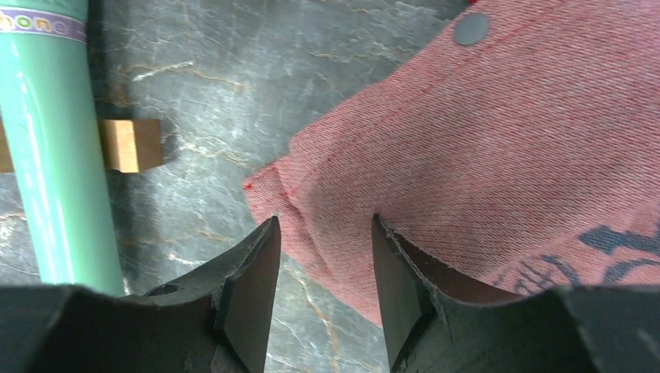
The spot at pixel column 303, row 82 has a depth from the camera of 6.9 inches.
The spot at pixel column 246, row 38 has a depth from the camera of 6.8 inches.
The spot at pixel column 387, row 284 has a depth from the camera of 4.4 inches.
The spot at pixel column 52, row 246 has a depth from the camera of 6.1 inches.
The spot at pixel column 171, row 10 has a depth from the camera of 6.7 inches.
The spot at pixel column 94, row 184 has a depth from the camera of 6.3 inches.
